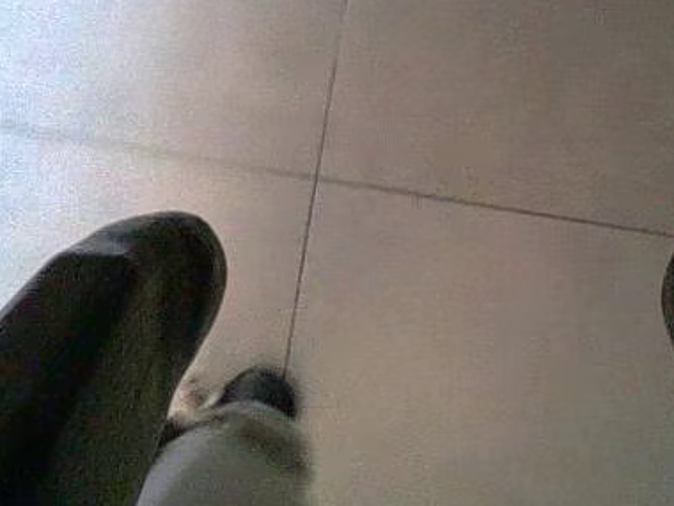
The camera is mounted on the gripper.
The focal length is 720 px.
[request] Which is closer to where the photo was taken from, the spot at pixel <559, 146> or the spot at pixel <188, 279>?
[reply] the spot at pixel <188, 279>
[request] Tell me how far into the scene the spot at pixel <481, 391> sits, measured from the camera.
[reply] 60.9 centimetres
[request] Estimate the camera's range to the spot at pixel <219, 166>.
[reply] 58.7 centimetres
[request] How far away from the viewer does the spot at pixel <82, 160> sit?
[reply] 59.1 centimetres
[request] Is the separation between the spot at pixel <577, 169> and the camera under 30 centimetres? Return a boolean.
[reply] false
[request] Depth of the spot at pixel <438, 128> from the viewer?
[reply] 58.3 centimetres
